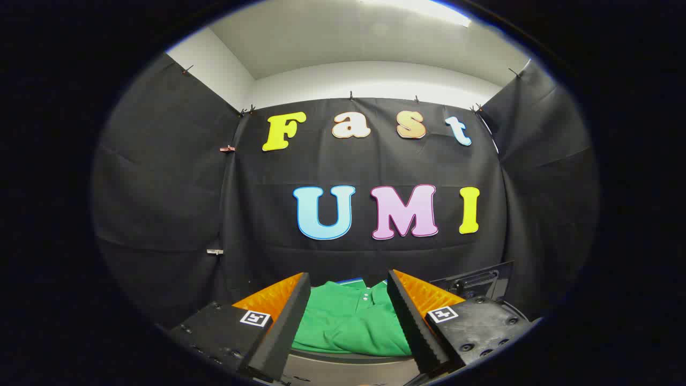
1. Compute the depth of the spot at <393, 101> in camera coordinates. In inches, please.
39.4 inches
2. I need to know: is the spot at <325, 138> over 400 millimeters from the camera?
yes
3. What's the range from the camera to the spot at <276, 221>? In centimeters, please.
85.4 centimeters
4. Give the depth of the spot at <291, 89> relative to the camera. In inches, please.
43.4 inches
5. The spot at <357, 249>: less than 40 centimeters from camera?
no
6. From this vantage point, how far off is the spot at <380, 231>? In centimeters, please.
85.2 centimeters
